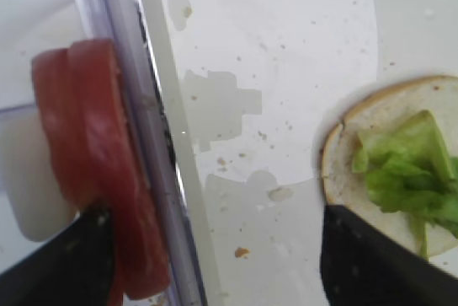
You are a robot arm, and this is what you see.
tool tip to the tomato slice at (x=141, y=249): 2.8 centimetres
